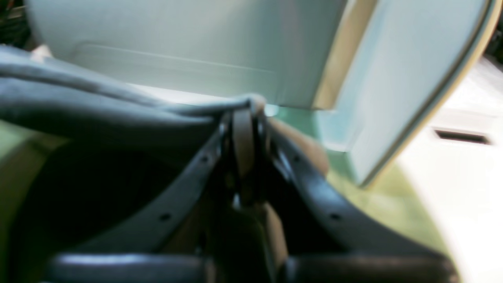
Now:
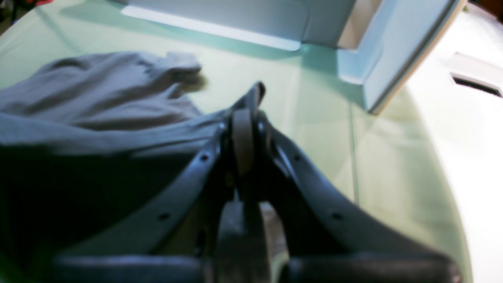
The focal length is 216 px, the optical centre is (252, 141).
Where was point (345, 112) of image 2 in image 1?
[334, 190]
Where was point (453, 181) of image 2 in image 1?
[472, 276]
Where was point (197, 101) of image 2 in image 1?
hidden
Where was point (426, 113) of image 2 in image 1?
[420, 179]
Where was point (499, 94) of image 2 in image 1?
[485, 141]
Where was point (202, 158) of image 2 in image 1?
on the gripper
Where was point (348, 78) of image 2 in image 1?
[331, 144]
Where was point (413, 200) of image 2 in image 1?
out of view
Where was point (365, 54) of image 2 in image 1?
[345, 117]
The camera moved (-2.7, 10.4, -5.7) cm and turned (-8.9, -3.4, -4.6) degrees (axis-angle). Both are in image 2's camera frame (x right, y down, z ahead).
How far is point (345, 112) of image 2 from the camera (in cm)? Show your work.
Match in image 1: (334, 190)
Lens distortion: small
Corrected for the turn = (334, 190) rotated by (8.9, 3.4, 4.6) degrees = (344, 163)
Disparity in y = 163 - 112 = 51 px
Pixels from centre = 163 - 141 = 22 px
Depth = (focal length * move down - pixels from centre * move ahead) / disparity = (216 * 10.4 - 22 * (-5.7)) / 51 = (2246.4 - (-125.4)) / 51 = 2371.8 / 51 = 46.5 cm
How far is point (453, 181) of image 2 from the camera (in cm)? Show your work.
Match in image 1: (472, 276)
Lens distortion: too large to triangulate
Depth by eye: about 37.6 cm
